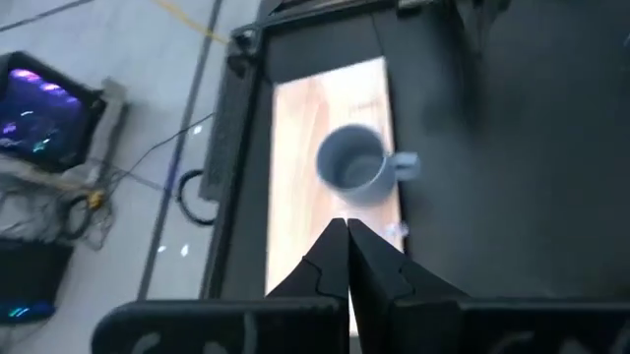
Prompt: Is the spot at pixel (215, 28) further away from the camera than the spot at pixel (292, 69)?
Response: yes

Prompt: Which would the camera see as farther away: the spot at pixel (193, 49) or the spot at pixel (169, 209)?
Response: The more distant is the spot at pixel (193, 49).

Prompt: how much behind the spot at pixel (373, 110) is the spot at pixel (159, 185)
A rough figure will do.
Response: It's 133 centimetres deeper.

